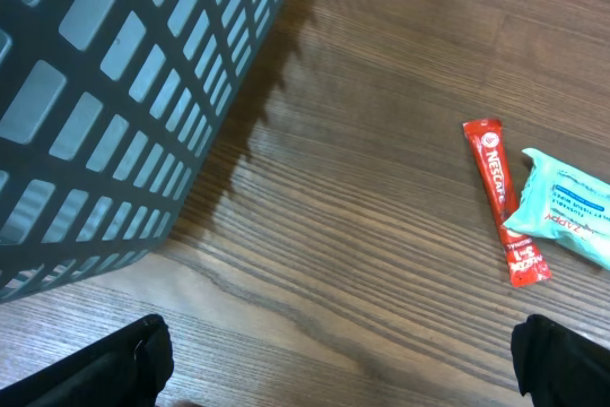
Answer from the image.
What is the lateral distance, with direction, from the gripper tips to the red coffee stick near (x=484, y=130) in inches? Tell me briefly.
Probably 4.9 inches to the right.
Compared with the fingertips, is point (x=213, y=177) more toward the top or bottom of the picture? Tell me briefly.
Point (x=213, y=177) is closer to the top edge than the fingertips.
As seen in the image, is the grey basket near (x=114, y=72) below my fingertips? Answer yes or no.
No.
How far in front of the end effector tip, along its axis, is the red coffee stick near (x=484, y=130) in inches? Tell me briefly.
Estimated 10.3 inches.
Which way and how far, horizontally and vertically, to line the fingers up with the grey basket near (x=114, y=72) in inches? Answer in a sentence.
Adjust 3.8 inches to the left and 2.2 inches up.
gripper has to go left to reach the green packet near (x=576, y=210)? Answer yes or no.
No
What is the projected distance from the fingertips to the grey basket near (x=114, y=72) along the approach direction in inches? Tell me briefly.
About 3.4 inches.
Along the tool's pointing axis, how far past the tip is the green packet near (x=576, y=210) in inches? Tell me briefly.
8.0 inches in the pointing direction.
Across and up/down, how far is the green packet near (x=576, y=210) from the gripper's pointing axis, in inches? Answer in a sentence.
To center the green packet near (x=576, y=210) on the tool axis, the gripper moves 7.6 inches to the right and 2.7 inches down.
